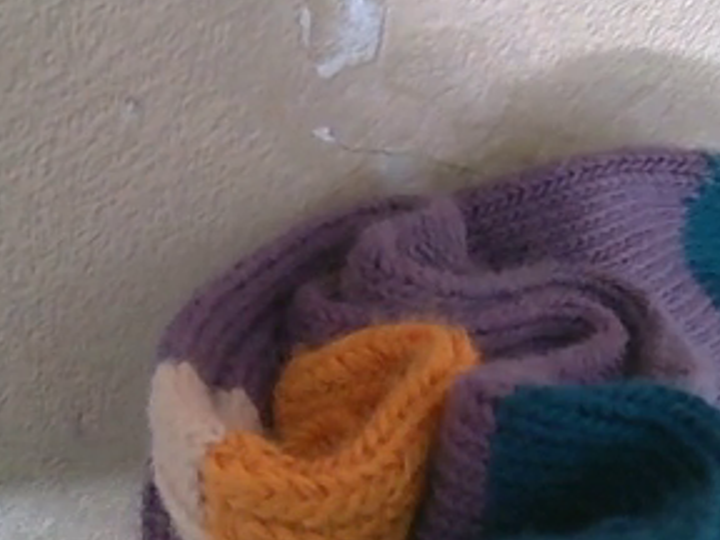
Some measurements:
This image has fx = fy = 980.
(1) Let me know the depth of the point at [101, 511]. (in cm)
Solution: 10.9
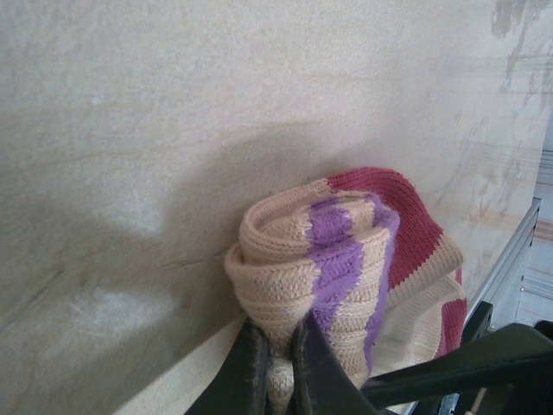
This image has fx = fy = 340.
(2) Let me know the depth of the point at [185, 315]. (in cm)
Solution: 8.9
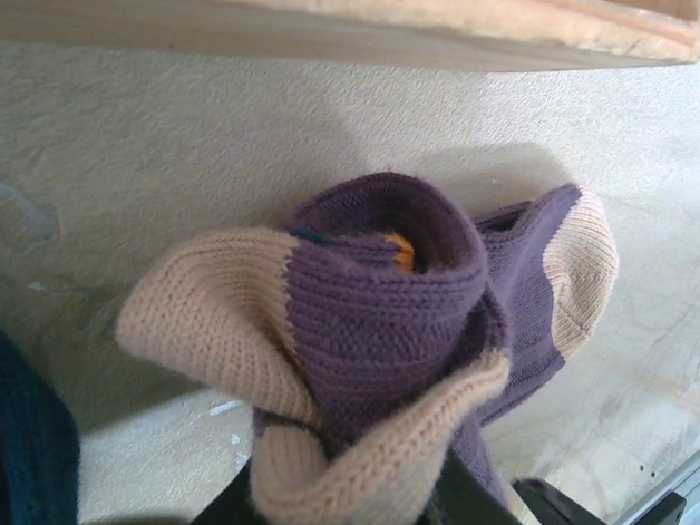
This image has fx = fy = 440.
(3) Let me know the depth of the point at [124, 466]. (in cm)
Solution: 9.5
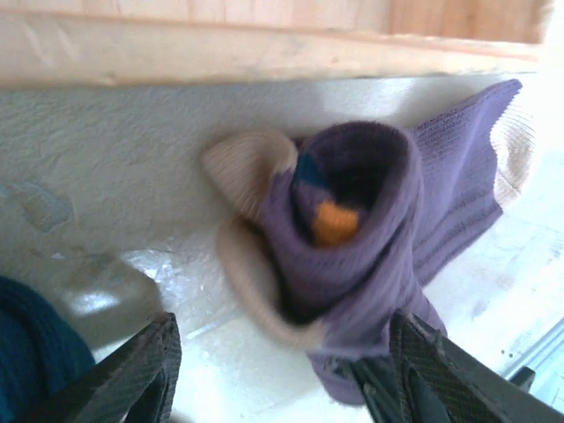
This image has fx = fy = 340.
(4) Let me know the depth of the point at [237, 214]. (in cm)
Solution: 10.5
